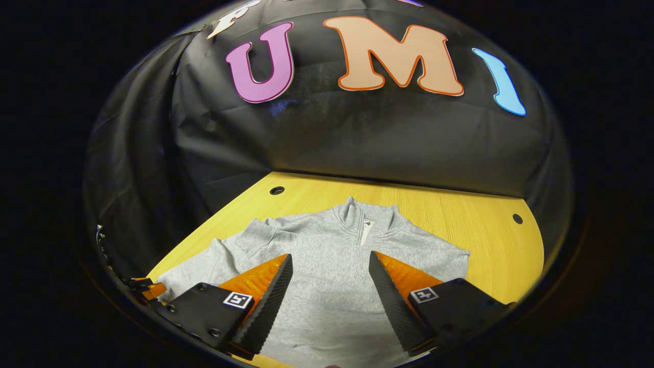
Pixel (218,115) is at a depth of 0.483 meters.
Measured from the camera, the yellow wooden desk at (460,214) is 0.354 meters away.
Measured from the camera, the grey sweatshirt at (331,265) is 0.280 meters away.
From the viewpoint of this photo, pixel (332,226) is 0.369 meters away.
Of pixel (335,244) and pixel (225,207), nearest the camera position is pixel (335,244).
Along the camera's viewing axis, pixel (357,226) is 0.368 meters out.
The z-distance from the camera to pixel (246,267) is 0.276 meters.
